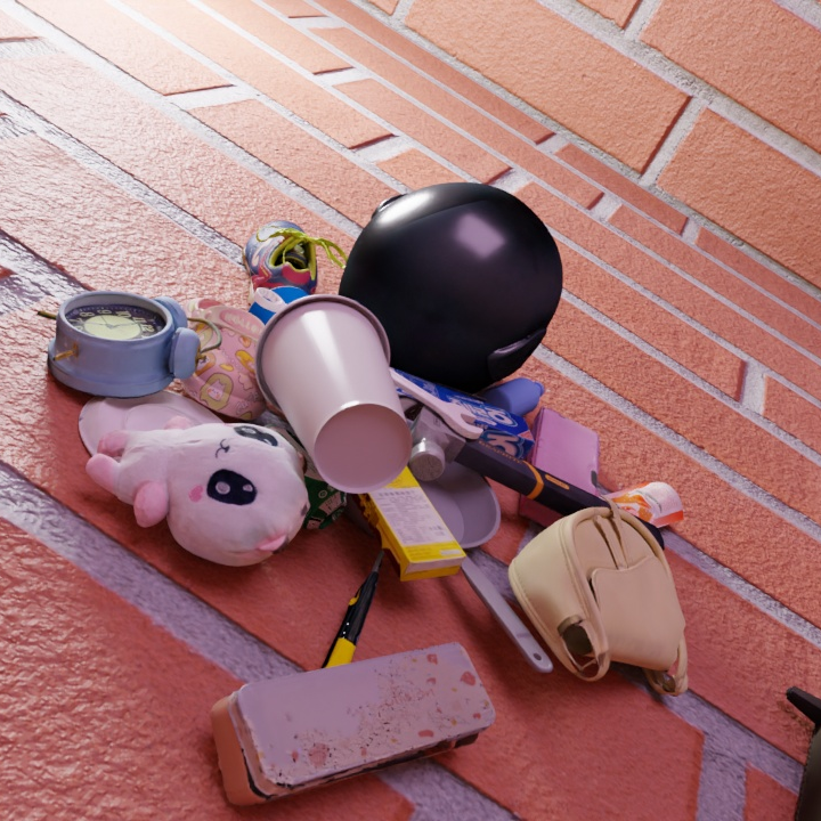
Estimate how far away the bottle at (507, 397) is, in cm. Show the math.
Edge pixels: (485, 389), (535, 409)
Physical size parallel to the image plane ≈ 6.9 cm
Apparent size = √((535 − 485)² + (409 − 389)²) = 54 px
Focal length ≈ 1050 px
Distance = focal length × physical size ÷ apparent size = 1050 × 6.9 ÷ 54 = 134.2 cm
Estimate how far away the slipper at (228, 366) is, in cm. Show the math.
Edge pixels: (224, 304), (224, 416)
Physical size parallel to the image plane ≈ 11.4 cm
Apparent size = 416 − 304 = 112 px
Distance = focal length × physical size ÷ apparent size = 1050 × 11.4 ÷ 112 = 106.9 cm
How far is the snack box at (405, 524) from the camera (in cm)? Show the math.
Edge pixels: (396, 477), (454, 574)
Physical size parallel to the image plane ≈ 10.2 cm
Apparent size = √((454 − 396)² + (574 − 477)²) = 113 px
Distance = focal length × physical size ÷ apparent size = 1050 × 10.2 ÷ 113 = 94.8 cm
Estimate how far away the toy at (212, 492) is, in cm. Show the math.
Edge pixels: (90, 478), (304, 479)
Physical size parallel to the image plane ≈ 17.5 cm
Apparent size = √((304 − 90)² + (479 − 478)²) = 214 px
Distance = focal length × physical size ÷ apparent size = 1050 × 17.5 ÷ 214 = 85.9 cm
